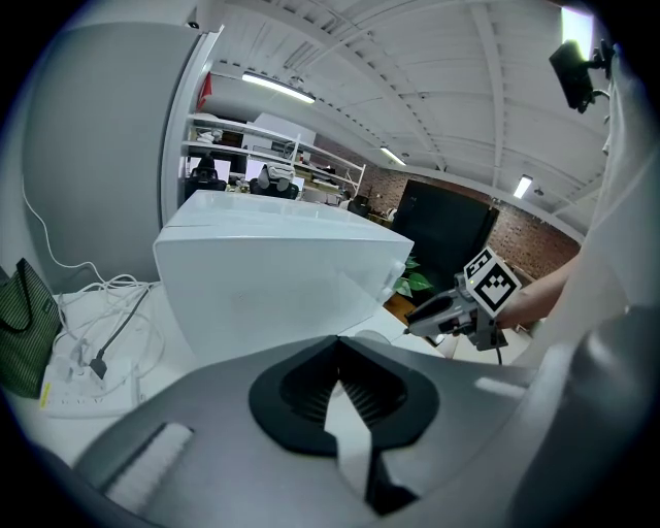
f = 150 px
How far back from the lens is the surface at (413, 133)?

The depth of the surface at (413, 133) is 2.587 meters.

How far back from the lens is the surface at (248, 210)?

The depth of the surface at (248, 210) is 0.200 meters.

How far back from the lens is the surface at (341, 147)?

The depth of the surface at (341, 147) is 4.001 meters.

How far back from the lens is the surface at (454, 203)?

The depth of the surface at (454, 203) is 0.464 meters.

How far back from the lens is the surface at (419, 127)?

The depth of the surface at (419, 127) is 2.188 meters.

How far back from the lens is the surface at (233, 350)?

The depth of the surface at (233, 350) is 0.180 meters.

